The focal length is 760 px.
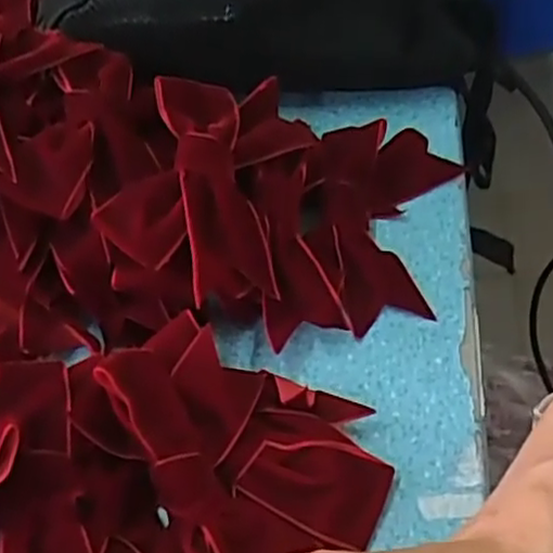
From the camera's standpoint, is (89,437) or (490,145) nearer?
(89,437)

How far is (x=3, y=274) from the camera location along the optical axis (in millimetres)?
351

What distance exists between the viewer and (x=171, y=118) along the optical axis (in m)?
0.37

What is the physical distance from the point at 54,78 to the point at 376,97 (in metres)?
0.19

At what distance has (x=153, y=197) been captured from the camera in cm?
34.8

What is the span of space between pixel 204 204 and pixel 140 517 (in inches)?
5.41

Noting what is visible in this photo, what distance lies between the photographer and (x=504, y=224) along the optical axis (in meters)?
0.91

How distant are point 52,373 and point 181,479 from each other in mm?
73

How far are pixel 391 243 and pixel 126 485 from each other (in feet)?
0.62

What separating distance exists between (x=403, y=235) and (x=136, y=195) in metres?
0.15

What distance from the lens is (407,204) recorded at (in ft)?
1.36

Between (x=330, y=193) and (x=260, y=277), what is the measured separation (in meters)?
0.08

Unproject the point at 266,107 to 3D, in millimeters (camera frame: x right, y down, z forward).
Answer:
(-6, -93, 415)

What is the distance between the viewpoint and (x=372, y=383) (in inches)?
14.08

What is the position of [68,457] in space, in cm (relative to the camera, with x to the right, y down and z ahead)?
(-8.2, 7.1, 29.8)

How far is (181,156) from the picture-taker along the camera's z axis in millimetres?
354

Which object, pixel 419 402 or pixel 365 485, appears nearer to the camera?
pixel 365 485

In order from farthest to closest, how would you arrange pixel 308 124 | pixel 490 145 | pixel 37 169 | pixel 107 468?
pixel 490 145 > pixel 308 124 > pixel 37 169 > pixel 107 468

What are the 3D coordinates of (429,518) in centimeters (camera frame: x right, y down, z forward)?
(6.4, 10.2, 31.9)

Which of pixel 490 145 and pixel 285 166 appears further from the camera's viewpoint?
pixel 490 145

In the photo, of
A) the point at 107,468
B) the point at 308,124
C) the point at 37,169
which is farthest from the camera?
the point at 308,124

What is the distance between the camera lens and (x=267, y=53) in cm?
43.3

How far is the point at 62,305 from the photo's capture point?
363mm
